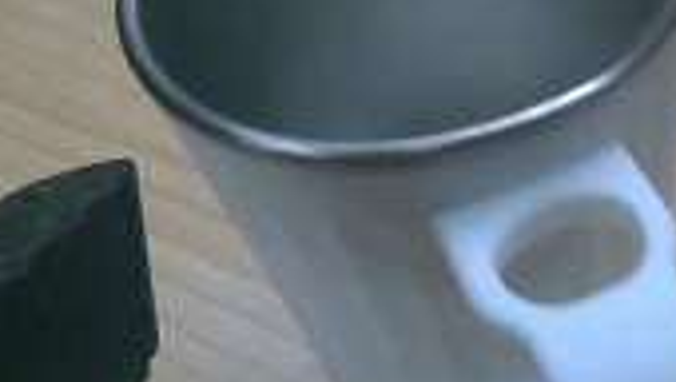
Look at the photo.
### How far is pixel (399,192) to pixel (467,33)? (in mm) Reply in plain English.
About 82 millimetres.

### Check which of pixel (598,196) and the mug near (423,81) is farther from the camera. Reply in plain English.
The mug near (423,81) is further away.

### What's the camera depth reading for pixel (467,33)? (in mm) Reply in plain English.
176 millimetres, roughly.

### the depth at pixel (566,125)? (in mm) Reply in plain English.
Approximately 99 millimetres.

### what is distance of pixel (256,181) to the camera
(in mm) Reply in plain English.
I'd estimate 112 millimetres.

### how far away is pixel (172,153) from the camera in this shot
(in mm) Reply in plain English.
Approximately 252 millimetres.

### Distance from the mug near (423,81) to pixel (256,181)? (in mm) Reply in plain English.
80 millimetres or so.

### In three-dimensional space, how far apart are pixel (332,236) and pixel (598,196)? (in mm) Reply in plain English.
35 millimetres

